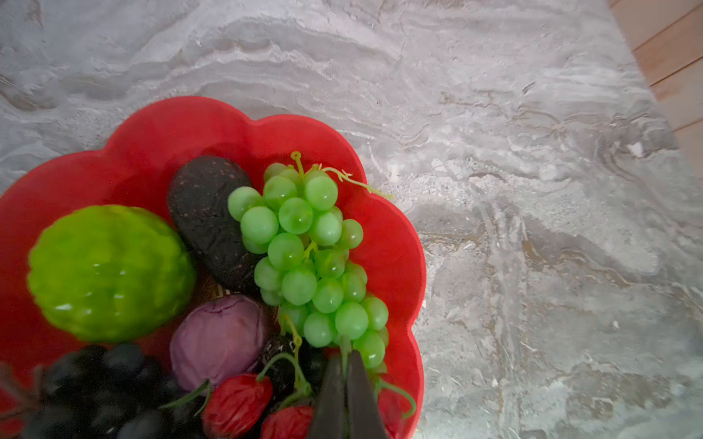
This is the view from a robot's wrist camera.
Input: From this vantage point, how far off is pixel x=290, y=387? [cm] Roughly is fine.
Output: From where the picture was taken, pixel x=290, y=387 is about 13 cm away.
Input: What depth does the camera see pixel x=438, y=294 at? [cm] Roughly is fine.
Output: In camera coordinates, pixel x=438, y=294 has a depth of 21 cm.
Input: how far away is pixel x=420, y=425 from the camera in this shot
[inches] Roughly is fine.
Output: From the viewpoint of this photo, pixel x=420, y=425 is 8 in away.
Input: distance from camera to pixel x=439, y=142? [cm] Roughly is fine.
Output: The range from the camera to pixel x=439, y=142 is 24 cm.
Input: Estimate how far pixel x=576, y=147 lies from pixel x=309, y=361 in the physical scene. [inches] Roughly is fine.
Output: The actual distance between pixel x=309, y=361 and pixel x=576, y=147 is close to 13 in.
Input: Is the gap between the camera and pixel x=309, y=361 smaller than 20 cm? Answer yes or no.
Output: Yes
